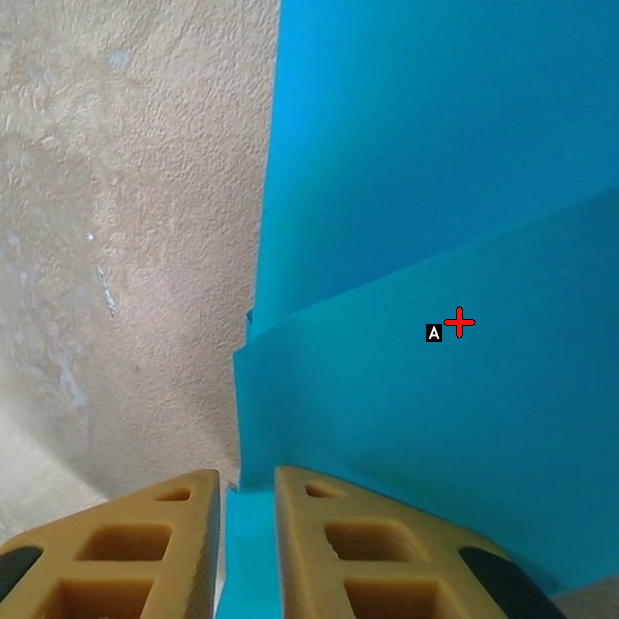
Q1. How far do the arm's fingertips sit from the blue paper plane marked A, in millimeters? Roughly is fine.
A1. The fingertips are 51mm from the blue paper plane marked A.

